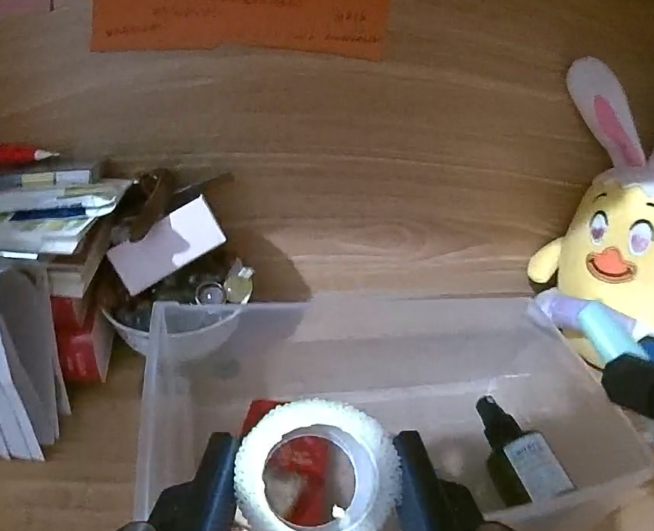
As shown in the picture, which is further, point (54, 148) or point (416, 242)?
point (416, 242)

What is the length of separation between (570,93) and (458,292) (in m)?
0.22

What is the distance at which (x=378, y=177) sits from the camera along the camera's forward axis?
37.7 cm

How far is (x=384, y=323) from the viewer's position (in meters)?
0.30

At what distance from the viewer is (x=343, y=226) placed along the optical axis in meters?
0.39

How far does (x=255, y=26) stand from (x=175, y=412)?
261 mm

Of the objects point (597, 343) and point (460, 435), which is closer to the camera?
point (597, 343)

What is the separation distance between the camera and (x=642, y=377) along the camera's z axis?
0.13 meters

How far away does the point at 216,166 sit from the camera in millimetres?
344

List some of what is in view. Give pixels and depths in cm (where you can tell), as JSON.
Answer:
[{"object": "clear plastic box", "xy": [601, 384]}, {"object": "small dark bottle", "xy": [520, 459], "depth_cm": 23.6}, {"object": "red packet", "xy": [306, 467]}]

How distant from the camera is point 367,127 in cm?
35.5

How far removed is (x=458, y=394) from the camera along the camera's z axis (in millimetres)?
334

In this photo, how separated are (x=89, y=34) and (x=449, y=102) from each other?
275 mm

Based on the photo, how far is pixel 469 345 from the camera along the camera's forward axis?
1.074ft

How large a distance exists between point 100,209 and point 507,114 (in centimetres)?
32.2

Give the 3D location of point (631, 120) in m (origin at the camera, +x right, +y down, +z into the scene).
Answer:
(0.270, -0.138, 0.345)

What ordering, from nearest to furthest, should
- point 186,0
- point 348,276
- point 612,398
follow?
1. point 612,398
2. point 186,0
3. point 348,276

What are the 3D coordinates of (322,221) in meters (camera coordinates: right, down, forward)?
(-0.004, -0.036, 0.386)
